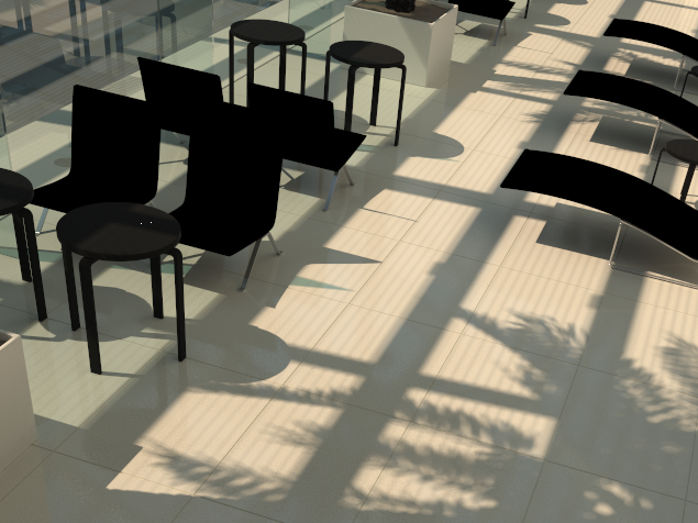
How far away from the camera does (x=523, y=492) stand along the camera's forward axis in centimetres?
509

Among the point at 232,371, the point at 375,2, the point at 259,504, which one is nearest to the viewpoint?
the point at 259,504

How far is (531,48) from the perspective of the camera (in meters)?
13.1

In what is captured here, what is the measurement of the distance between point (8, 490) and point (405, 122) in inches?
250

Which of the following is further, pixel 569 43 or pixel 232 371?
pixel 569 43

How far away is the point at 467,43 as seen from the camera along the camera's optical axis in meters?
13.0

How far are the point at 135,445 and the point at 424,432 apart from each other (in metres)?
1.63

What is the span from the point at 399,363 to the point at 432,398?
1.37 feet

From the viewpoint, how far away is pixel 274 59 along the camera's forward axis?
11523 mm

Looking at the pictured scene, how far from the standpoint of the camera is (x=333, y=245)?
7.58m

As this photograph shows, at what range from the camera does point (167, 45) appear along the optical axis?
9146 millimetres

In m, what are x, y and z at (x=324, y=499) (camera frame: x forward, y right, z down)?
(4.92, -0.14, 1.23)

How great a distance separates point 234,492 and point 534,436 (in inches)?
72.1

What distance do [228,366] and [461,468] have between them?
1.63 metres

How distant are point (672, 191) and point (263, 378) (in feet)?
16.7

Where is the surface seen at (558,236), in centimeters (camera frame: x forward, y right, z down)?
(811, 174, -20)

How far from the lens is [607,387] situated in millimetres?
6122

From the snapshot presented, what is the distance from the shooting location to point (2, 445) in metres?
4.90

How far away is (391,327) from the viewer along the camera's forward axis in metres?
6.56

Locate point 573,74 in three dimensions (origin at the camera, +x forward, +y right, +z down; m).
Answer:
(12.28, 2.72, -2.21)

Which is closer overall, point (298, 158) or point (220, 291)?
point (220, 291)

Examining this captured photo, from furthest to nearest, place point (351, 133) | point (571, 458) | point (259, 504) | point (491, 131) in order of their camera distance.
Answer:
point (491, 131) → point (351, 133) → point (571, 458) → point (259, 504)

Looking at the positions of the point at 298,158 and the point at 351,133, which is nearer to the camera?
the point at 298,158
